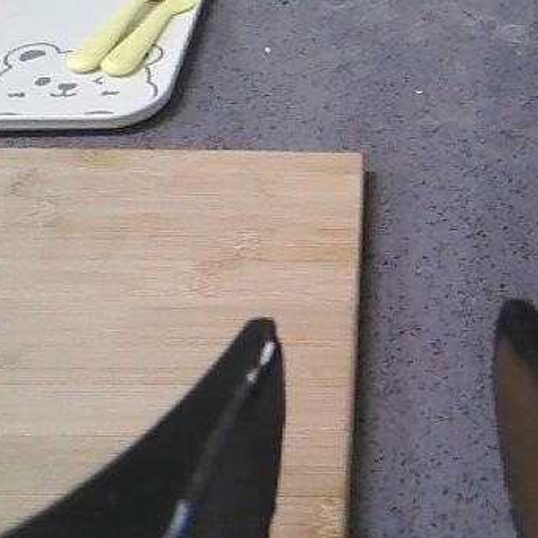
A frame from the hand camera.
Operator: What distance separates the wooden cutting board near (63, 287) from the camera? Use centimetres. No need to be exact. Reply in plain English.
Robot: About 34 cm.
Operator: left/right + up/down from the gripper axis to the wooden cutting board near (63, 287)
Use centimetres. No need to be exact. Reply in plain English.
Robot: It's 14 cm left and 10 cm down in the gripper's frame.
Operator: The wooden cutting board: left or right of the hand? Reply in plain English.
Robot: The answer is left.
